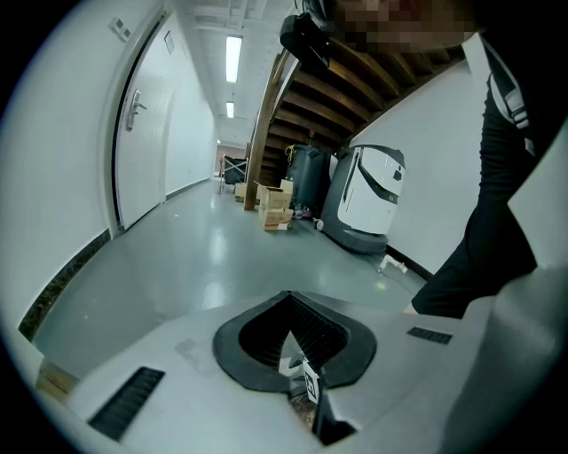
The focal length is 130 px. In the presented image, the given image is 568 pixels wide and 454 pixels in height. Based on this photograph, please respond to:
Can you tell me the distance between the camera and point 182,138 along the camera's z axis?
1642 millimetres

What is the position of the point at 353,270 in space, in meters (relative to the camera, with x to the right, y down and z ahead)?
(0.532, 0.347, 0.977)

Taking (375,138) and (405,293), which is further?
(375,138)

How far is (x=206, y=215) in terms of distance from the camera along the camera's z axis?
1388 millimetres

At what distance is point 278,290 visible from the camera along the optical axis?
2.205 feet

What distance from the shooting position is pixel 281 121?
1552mm

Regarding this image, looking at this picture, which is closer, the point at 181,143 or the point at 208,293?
the point at 208,293

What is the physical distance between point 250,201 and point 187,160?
172.8cm

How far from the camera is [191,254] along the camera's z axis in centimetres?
75.6

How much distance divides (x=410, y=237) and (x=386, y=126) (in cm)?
145.8

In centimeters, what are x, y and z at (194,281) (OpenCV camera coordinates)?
(-46.7, 28.0, 57.5)

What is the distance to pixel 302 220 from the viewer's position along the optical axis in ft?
6.395

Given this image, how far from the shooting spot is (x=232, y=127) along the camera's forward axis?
13.529 feet

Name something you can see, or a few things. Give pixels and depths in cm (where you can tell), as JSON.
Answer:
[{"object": "hallway stand cardboard boxes", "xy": [272, 207], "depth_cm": 139.7}, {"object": "white machine", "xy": [369, 196], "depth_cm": 108.5}, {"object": "door", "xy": [134, 133]}]

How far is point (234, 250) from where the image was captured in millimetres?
918

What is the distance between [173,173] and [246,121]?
394.8 centimetres

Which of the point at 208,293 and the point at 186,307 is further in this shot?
the point at 208,293

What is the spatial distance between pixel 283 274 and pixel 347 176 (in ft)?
3.768
